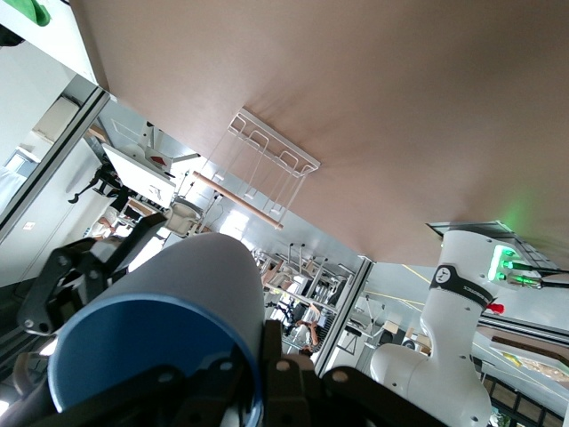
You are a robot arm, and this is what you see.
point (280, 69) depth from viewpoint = 0.577 m
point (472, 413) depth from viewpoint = 0.585 m
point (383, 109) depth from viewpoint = 0.540 m
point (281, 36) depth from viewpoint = 0.504 m
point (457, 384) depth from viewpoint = 0.607 m
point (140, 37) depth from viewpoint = 0.703 m
